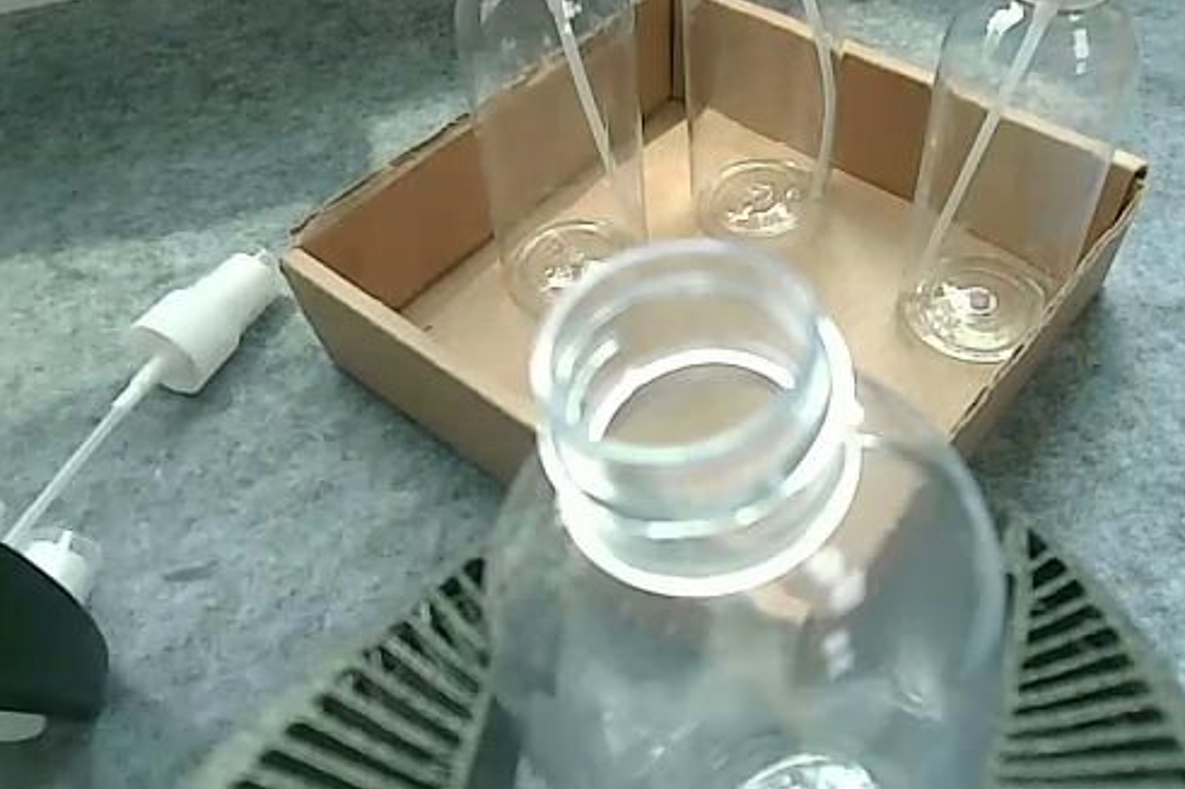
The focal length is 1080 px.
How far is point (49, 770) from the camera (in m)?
0.22
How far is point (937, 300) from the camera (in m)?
0.28
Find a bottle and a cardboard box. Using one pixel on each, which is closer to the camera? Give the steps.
Bottle: pixel (541, 13), depth ≈ 23.4 cm
Cardboard box: pixel (392, 266), depth ≈ 29.5 cm
Compare the depths: 23.4 < 29.5
Answer: bottle
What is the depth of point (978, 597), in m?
0.10
